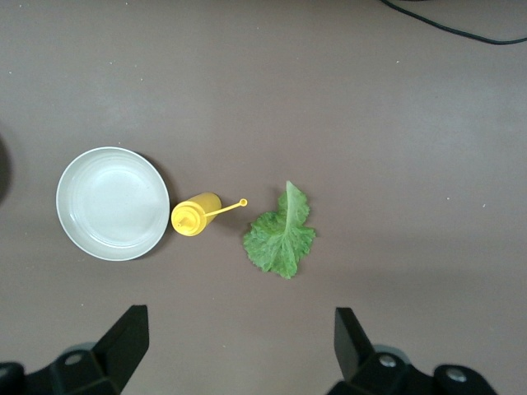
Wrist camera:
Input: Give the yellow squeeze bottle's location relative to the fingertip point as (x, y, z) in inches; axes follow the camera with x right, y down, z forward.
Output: (-3.2, -1.6, 9.8)
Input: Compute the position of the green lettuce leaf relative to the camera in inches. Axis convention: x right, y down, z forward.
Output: (0.9, 2.8, 21.4)
